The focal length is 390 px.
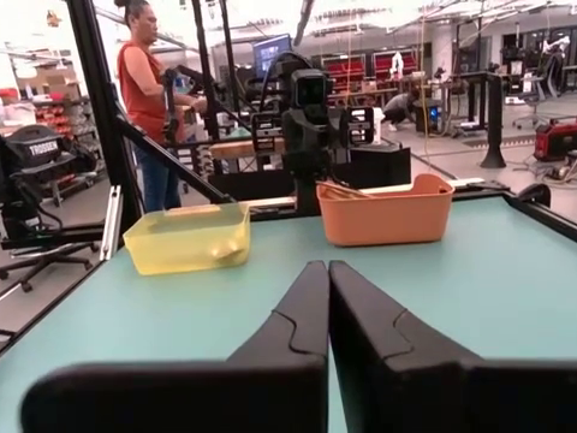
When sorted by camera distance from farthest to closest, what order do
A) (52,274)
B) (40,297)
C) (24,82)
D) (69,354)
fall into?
(24,82) > (52,274) > (40,297) > (69,354)

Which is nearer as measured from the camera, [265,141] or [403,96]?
[265,141]

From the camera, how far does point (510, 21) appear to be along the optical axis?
4.553m

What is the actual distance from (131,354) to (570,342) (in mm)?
431

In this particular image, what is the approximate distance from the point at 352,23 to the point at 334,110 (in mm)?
4650

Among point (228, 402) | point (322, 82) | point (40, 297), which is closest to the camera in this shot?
point (228, 402)

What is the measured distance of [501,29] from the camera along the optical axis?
4.589 meters

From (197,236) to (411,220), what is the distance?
321mm

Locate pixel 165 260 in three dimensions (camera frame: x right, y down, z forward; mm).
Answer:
(-189, 67, 590)

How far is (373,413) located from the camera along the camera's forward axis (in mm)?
68

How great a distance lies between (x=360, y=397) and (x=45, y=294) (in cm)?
310.6

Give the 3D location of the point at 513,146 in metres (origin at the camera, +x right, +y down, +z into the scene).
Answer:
(2.942, -0.920, 5.061)

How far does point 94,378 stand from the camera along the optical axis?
0.111 ft

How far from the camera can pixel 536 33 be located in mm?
4524

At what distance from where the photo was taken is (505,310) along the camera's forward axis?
0.412 metres

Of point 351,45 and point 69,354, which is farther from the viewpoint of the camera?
point 351,45

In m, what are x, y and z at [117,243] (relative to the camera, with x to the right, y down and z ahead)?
(-0.324, 0.051, 0.724)

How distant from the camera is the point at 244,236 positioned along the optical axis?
0.595m

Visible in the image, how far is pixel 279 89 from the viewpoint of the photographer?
2.086ft

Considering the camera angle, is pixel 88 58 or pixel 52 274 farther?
pixel 52 274

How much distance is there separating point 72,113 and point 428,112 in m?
4.471

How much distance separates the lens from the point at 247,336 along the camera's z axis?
0.422 m

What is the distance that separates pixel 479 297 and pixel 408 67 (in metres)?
4.991
